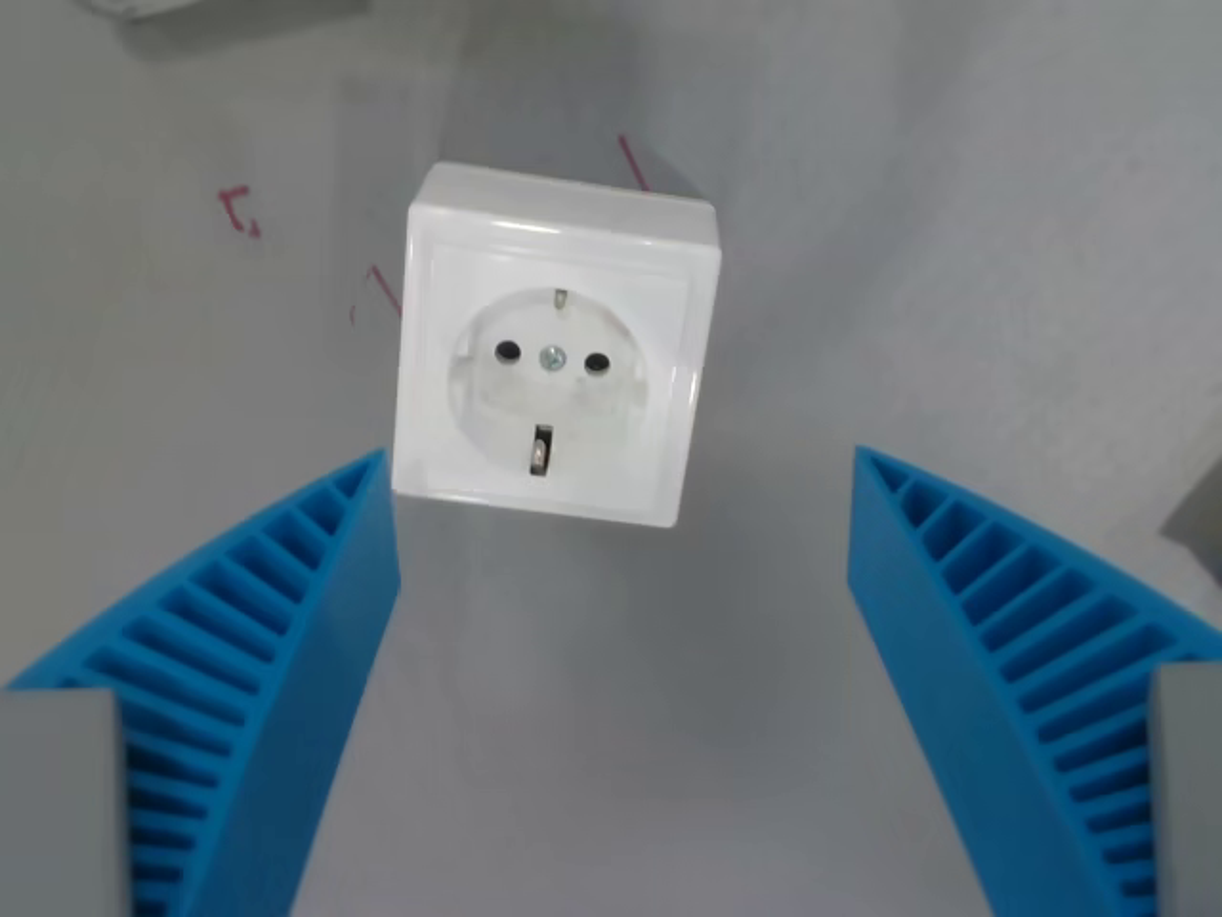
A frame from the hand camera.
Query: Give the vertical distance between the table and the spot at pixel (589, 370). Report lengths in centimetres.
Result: 3.0 cm
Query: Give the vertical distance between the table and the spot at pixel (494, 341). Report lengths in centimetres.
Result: 3.4 cm
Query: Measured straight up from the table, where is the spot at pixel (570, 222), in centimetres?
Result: 4.3 cm
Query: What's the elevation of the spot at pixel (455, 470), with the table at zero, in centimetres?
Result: 4.8 cm
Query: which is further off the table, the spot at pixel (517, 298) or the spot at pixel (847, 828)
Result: The spot at pixel (517, 298)
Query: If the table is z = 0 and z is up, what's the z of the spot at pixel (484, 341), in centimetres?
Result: 3.7 cm
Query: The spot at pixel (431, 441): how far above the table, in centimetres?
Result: 4.8 cm
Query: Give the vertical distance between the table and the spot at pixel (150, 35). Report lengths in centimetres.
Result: 0.0 cm
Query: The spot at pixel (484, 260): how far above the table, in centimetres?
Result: 4.8 cm
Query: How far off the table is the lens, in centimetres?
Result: 26.4 cm
